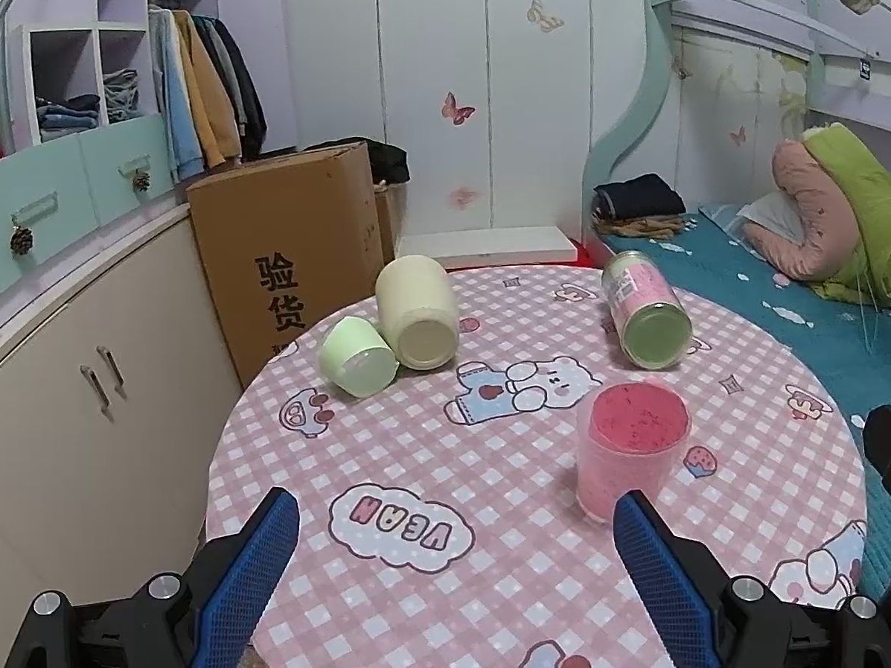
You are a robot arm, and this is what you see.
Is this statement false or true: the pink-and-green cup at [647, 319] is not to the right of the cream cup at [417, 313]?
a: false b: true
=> a
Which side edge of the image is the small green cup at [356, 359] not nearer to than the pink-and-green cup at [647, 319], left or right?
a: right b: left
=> a
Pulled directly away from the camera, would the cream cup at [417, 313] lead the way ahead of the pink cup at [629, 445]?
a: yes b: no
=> a
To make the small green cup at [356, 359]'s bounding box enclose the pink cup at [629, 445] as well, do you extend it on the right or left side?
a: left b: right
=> b
